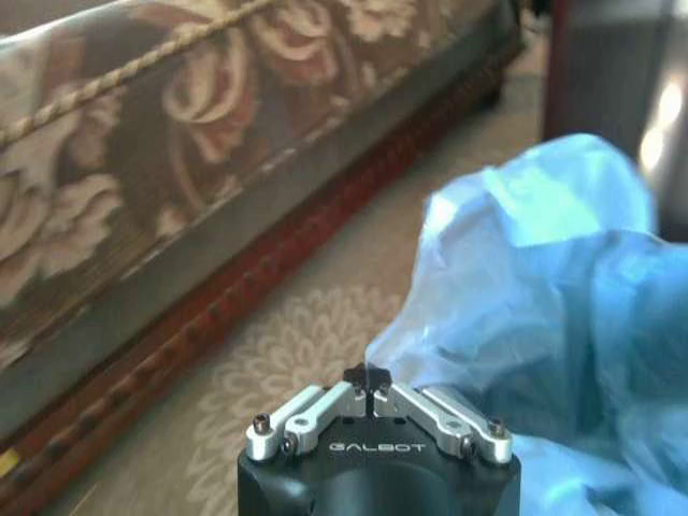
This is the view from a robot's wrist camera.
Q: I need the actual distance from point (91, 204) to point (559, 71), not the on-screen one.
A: Roughly 27.0 inches in a straight line.
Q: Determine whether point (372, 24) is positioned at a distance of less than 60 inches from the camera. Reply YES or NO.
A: YES
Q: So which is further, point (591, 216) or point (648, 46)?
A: Point (648, 46).
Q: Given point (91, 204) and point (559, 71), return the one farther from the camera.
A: Farther: point (559, 71)
